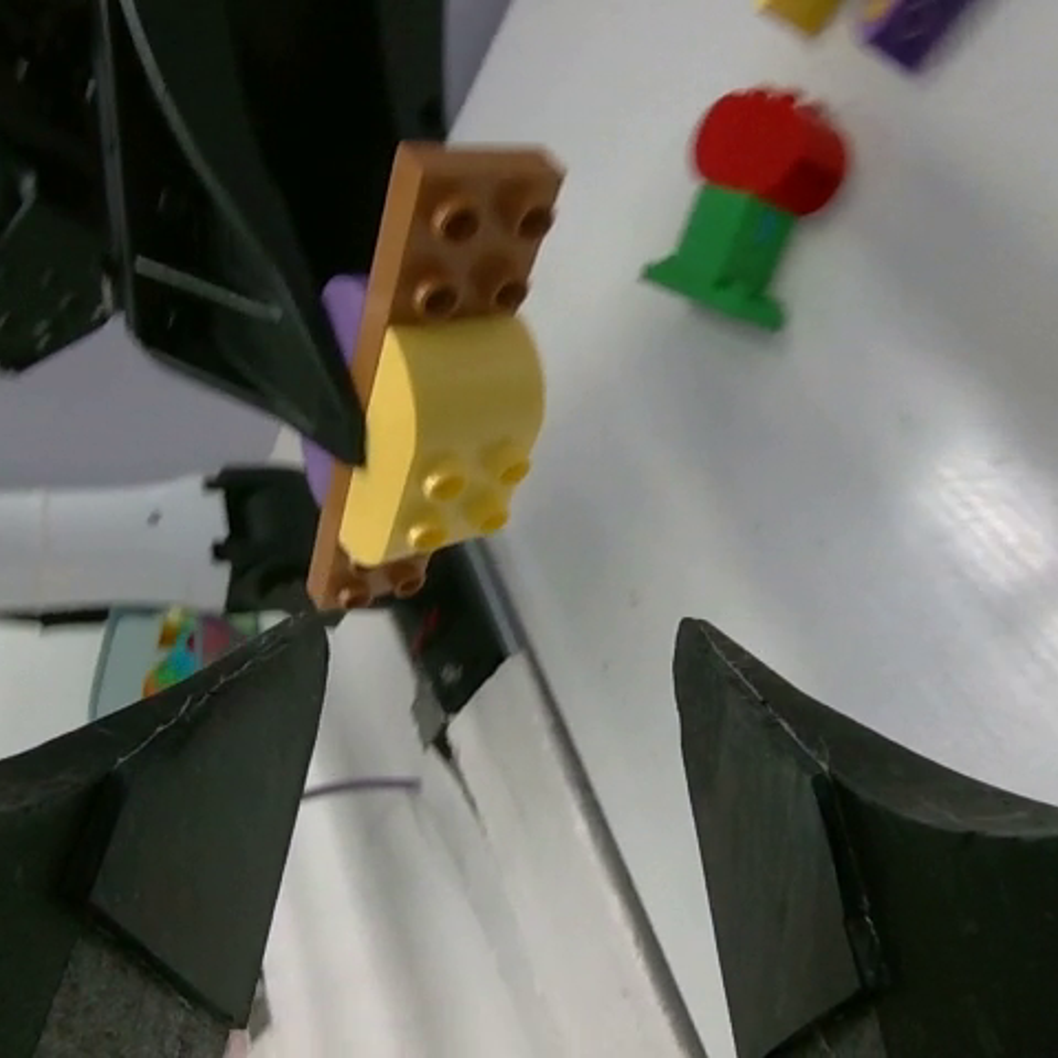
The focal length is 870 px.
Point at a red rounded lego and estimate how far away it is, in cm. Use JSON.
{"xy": [768, 144], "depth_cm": 34.3}
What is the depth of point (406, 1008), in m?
0.596
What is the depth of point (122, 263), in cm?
21.5
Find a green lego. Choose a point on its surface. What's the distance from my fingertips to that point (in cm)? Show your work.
Where the fingertips would meet: at (497, 632), depth ≈ 14.9 cm
Green lego: at (735, 236), depth ≈ 35.6 cm
Ahead = object depth - fingertip depth = 35.6 - 14.9 = 20.7 cm
Right of the fingertips ≈ 9.1 cm
Down from the fingertips ≈ -13.7 cm
Total distance = √(ahead² + right² + down²) = √(20.7² + 9.1² + (-13.7)²) = 26.4 cm
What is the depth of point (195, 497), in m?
0.483
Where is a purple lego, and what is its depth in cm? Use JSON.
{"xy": [904, 38], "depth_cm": 31.3}
